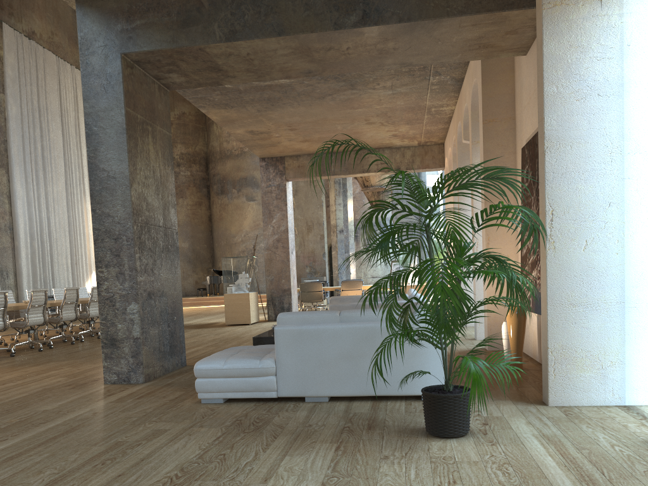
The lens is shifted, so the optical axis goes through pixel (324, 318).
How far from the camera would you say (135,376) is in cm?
568

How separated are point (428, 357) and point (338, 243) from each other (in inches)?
591

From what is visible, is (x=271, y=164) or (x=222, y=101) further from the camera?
(x=271, y=164)

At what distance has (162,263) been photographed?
6192 mm

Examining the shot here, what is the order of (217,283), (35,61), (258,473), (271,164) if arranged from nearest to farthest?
(258,473) → (271,164) → (35,61) → (217,283)

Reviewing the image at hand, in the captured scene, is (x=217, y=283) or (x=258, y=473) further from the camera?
(x=217, y=283)

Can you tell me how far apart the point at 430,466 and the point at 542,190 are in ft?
7.34

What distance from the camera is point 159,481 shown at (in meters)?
2.82

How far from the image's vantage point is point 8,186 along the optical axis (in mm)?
16123

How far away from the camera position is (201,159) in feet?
93.2

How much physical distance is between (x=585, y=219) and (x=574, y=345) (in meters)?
0.88

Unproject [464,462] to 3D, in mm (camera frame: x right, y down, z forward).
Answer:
(735, 752, 2902)

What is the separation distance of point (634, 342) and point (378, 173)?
28.9 meters

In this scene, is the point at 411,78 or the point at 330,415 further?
the point at 411,78

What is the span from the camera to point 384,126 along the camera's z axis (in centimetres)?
1080

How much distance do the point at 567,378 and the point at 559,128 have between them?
5.73 ft

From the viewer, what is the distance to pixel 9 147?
52.7ft

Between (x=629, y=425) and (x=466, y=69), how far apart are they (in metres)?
6.17

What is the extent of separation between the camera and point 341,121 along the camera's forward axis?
10.3m

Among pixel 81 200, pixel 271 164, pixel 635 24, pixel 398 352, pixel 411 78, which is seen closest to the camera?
pixel 398 352

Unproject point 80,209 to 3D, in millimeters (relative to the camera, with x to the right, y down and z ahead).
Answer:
(-8476, -3789, 19323)

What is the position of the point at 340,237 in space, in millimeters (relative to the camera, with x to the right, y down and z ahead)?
(576, -2766, 19089)

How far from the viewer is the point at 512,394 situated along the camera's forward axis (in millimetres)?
4410
